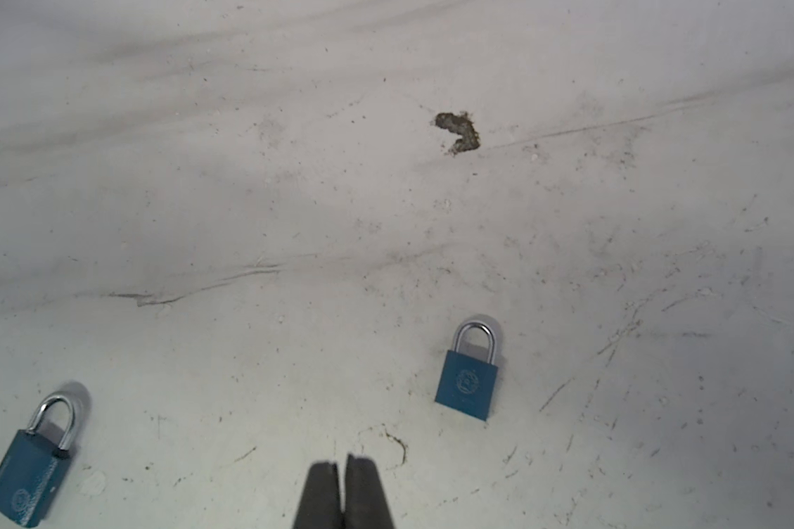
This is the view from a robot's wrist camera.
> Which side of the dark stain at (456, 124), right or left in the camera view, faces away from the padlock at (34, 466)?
right
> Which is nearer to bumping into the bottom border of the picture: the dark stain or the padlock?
the padlock
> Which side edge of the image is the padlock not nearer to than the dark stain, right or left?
right
